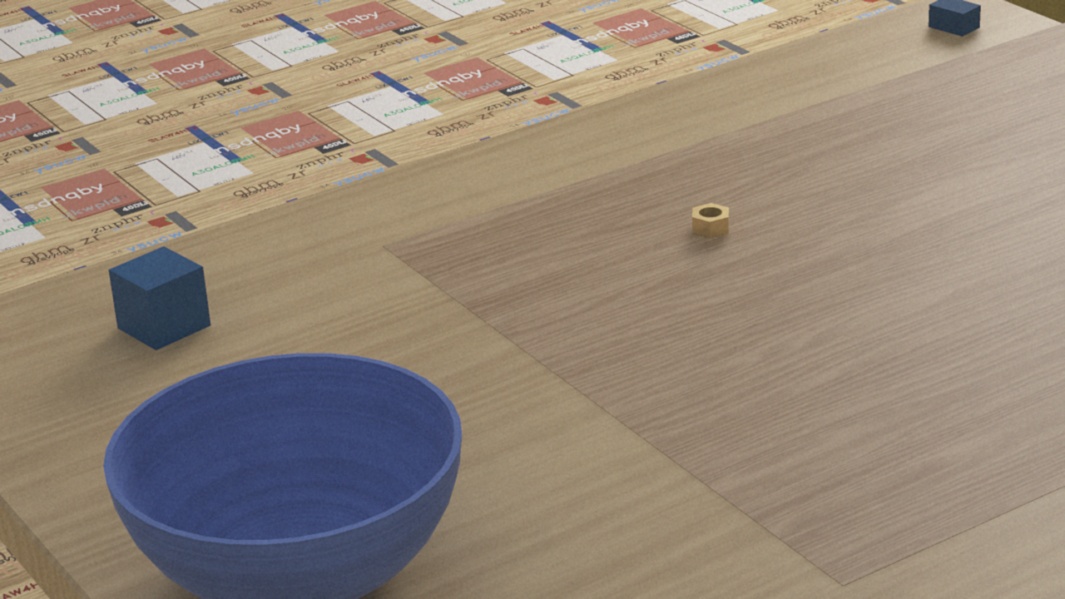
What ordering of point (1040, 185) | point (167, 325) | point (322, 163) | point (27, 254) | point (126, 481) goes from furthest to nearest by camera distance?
point (322, 163) > point (27, 254) > point (1040, 185) > point (167, 325) > point (126, 481)

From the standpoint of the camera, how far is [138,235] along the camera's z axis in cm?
267.0

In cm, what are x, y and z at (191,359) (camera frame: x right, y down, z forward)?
(-16.8, 3.0, 113.8)

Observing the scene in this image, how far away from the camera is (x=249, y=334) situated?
1.158 metres

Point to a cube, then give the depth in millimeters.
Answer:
(160, 298), 1139 millimeters

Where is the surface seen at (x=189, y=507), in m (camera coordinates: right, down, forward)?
(-0.147, 0.089, 0.989)

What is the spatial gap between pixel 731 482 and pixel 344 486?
0.170 meters

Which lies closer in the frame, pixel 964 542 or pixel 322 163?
pixel 964 542

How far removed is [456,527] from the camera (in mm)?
998

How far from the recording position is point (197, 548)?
890 mm

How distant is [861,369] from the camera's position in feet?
3.599

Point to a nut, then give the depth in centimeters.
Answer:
(710, 220), 122.0 centimeters

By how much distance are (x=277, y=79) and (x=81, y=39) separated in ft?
1.116

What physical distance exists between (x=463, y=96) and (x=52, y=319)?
71.68 inches

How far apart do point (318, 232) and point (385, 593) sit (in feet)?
1.119

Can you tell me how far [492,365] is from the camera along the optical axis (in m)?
1.119

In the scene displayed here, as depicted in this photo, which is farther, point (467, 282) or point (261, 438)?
point (467, 282)

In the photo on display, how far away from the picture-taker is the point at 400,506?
901mm

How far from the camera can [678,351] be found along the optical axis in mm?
1121
